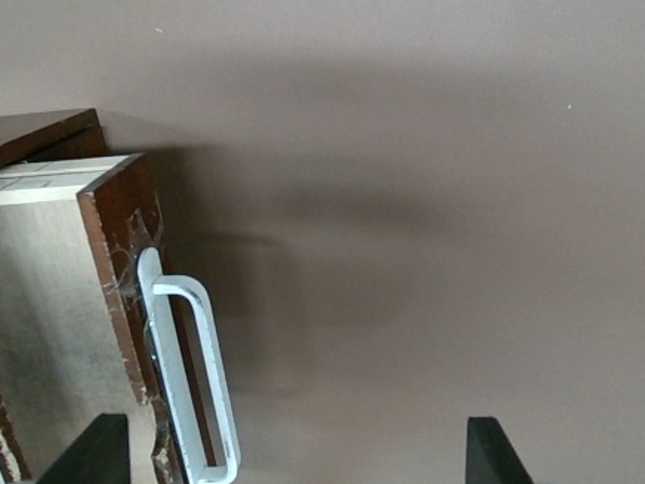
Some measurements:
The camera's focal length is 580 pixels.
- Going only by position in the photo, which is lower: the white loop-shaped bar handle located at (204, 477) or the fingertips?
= the white loop-shaped bar handle located at (204, 477)
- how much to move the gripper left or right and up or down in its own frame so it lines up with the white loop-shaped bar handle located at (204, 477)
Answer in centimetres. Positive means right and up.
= [-8.4, -18.6]
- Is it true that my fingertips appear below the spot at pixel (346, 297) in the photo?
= yes
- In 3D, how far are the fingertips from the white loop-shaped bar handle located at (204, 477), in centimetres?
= 31.1
